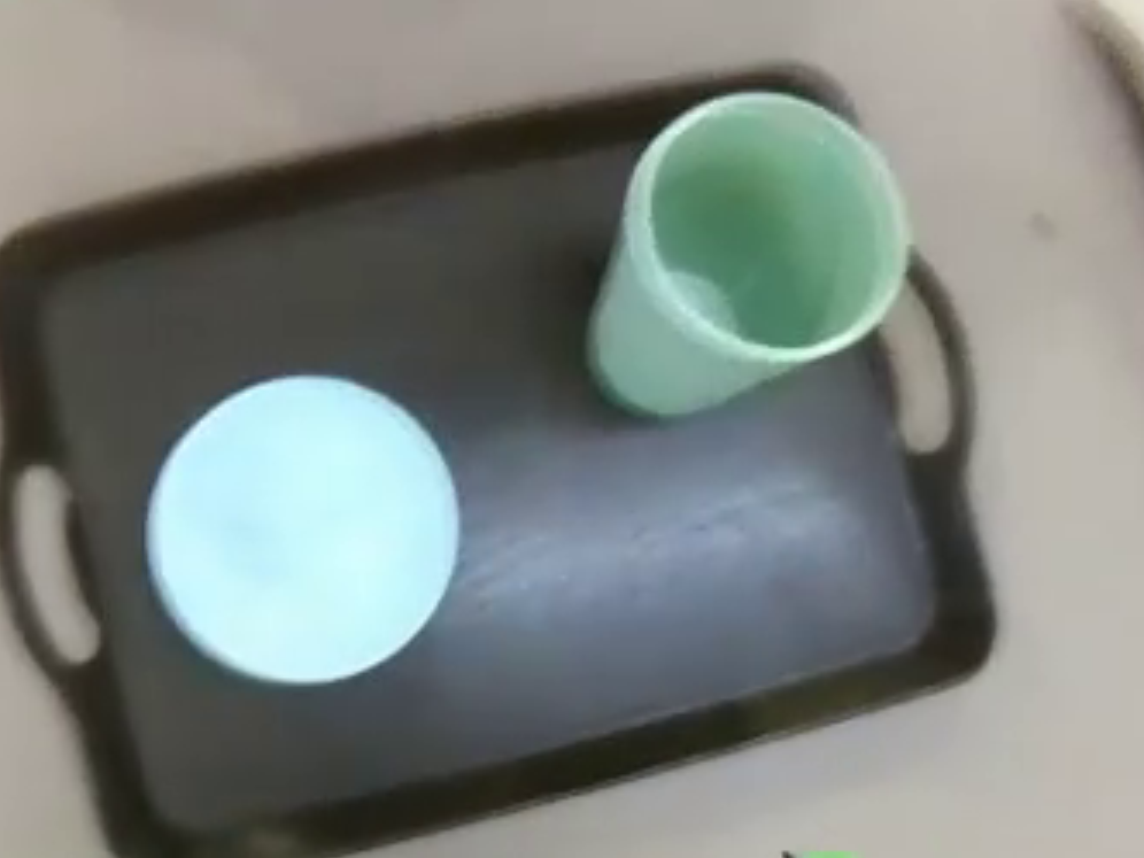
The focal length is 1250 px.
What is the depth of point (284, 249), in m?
0.53
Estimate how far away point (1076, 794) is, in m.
0.54
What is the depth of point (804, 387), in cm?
54.0
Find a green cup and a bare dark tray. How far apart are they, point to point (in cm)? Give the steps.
Green cup: at (759, 263), depth ≈ 47.9 cm
Bare dark tray: at (735, 573), depth ≈ 53.2 cm
Gap across the image ≈ 12.3 cm
Depth gap = 53.2 − 47.9 = 5.3 cm
Straight-line distance = √(gap across the image² + depth gap²) = √(12.3² + 5.3²) = 13.4 cm
